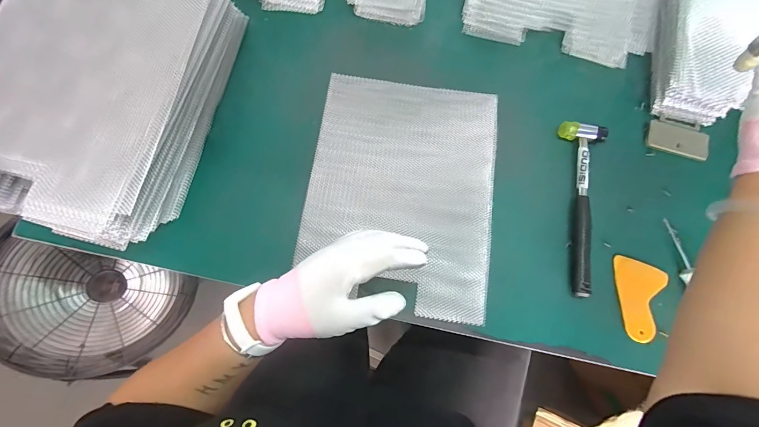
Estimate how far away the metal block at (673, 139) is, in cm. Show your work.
Opposite edges: (647, 130), (708, 146)
True span ≈ 9.3 cm
Apparent span = sqrt((708 - 647)^2 + (146 - 130)^2) = 63 px
Focal length ≈ 340 px
Distance from the camera = focal length * true span / apparent span = 340 * 9.3 / 63 = 50.2 cm
